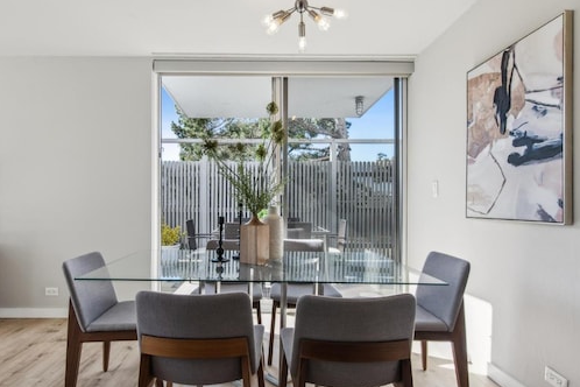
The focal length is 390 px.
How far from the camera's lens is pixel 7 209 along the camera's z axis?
3.52 metres

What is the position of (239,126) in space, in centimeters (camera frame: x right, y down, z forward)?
(-52, -67, 393)

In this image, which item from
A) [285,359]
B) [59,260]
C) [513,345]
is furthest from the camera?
[59,260]

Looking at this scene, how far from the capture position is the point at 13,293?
3515mm

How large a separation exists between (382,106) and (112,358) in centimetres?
336

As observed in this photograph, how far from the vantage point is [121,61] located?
12.0 ft

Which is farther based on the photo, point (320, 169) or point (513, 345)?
point (320, 169)

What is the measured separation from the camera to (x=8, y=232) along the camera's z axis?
3.51m

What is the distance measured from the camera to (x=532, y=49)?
87.6 inches

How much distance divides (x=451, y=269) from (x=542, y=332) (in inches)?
21.8

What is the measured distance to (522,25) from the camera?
238cm

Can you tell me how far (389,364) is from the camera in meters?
1.55

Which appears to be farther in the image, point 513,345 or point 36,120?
point 36,120

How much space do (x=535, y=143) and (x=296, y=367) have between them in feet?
5.58

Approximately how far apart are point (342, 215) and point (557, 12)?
2357 mm

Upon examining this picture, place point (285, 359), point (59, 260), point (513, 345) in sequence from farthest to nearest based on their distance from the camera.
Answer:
point (59, 260) → point (513, 345) → point (285, 359)

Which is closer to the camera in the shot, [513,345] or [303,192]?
[513,345]

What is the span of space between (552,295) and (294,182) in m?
2.39

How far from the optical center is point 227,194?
3.96 meters

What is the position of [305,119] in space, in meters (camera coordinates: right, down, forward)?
(0.15, -0.74, 3.99)

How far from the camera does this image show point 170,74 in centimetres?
373

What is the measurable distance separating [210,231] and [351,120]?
1.81 meters

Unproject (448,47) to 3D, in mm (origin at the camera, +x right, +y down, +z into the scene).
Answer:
(1243, -1149, 3240)
